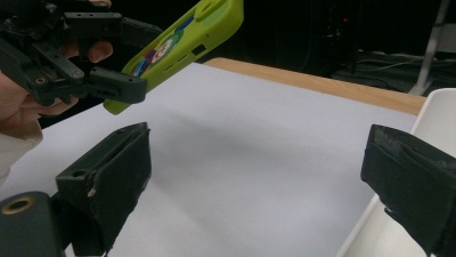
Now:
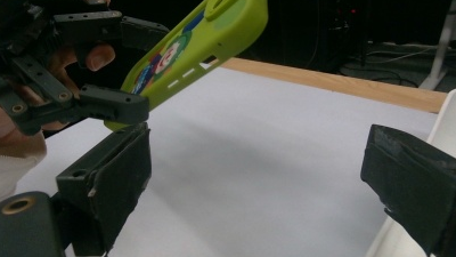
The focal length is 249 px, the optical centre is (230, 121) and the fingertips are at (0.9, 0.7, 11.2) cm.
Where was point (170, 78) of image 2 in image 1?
[165, 64]
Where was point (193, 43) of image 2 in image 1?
[184, 38]
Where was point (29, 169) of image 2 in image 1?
[26, 152]
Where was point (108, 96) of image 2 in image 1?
[114, 76]
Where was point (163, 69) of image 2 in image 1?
[159, 58]
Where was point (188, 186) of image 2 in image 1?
[185, 177]
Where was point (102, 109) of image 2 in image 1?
[108, 87]
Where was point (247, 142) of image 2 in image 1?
[240, 137]
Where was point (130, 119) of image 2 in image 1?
[131, 97]
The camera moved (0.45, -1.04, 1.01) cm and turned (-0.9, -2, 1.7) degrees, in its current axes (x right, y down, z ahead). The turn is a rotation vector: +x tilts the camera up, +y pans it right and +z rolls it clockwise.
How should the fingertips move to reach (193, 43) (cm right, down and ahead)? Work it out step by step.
In image 1: (184, 38)
Lens distortion: small
Corrected for the turn = (184, 38) rotated by (0.9, 2, -1.7) degrees = (190, 35)
Shift in y = 35 - 43 = -8 px, too small to triangulate
Depth by eye ≈ 14.7 cm
Right of the camera = (x - centre x) × depth / focal length = (193 - 230) × 14.7 / 249 = -2.2 cm
Down from the camera = (y - centre y) × depth / focal length = (43 - 121) × 14.7 / 249 = -4.6 cm
From the fingertips = (right, down, depth) - fingertips = (-2.2, -4.6, 14.7) - (0.9, 0.7, 11.2) = (-3.1, -5.3, 3.5) cm
Between the fingers? no
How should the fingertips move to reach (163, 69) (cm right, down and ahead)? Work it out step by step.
In image 1: (159, 58)
Lens distortion: small, but the parallax is too slight for a reliable depth
Depth by eye ≈ 16.3 cm
Right of the camera = (x - centre x) × depth / focal length = (163 - 230) × 16.3 / 249 = -4.4 cm
Down from the camera = (y - centre y) × depth / focal length = (69 - 121) × 16.3 / 249 = -3.4 cm
From the fingertips = (right, down, depth) - fingertips = (-4.4, -3.4, 16.3) - (0.9, 0.7, 11.2) = (-5.3, -4.1, 5.1) cm
Between the fingers? no
